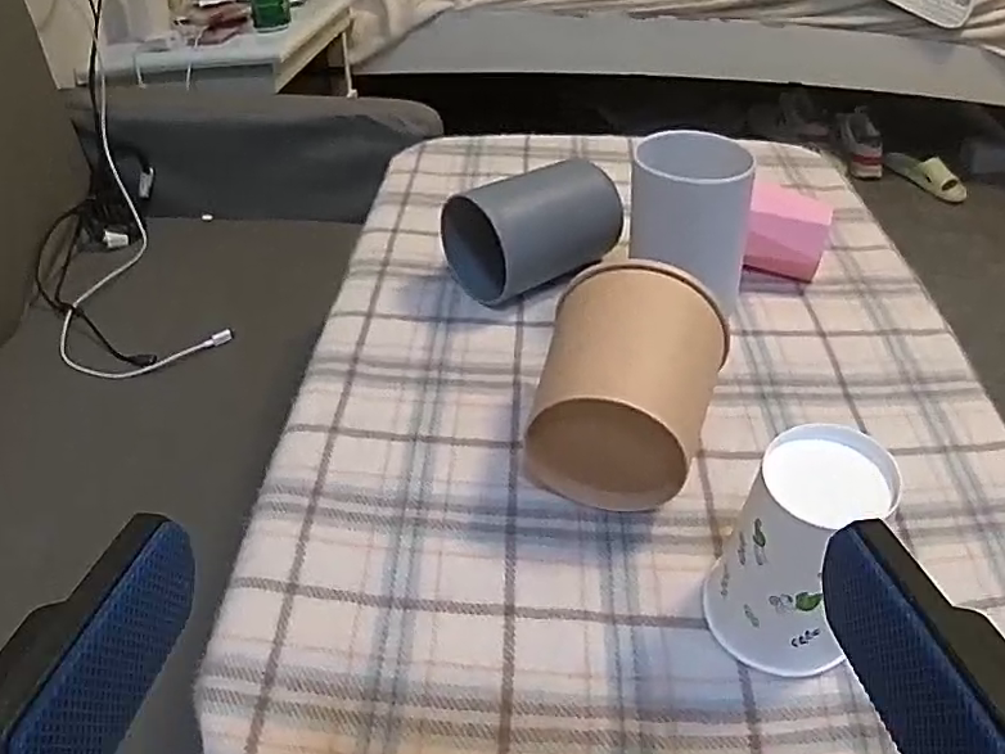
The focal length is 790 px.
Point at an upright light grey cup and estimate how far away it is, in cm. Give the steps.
Location: (692, 210)
Endpoints: (630, 212), (747, 227)
Size in the image = √((747 - 630)² + (227 - 212)²) = 118 px
Actual size ≈ 6.7 cm
Distance from the camera = focal length × actual size / size in the image = 790 × 6.7 / 118 = 44.9 cm
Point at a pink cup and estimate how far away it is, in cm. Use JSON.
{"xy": [785, 227], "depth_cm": 48.4}
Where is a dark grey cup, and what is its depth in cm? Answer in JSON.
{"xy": [531, 227], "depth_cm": 46.7}
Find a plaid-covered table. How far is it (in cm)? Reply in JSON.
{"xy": [482, 581], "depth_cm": 32.1}
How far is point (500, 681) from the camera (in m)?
0.28
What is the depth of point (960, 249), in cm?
151.5
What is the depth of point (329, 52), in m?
1.58
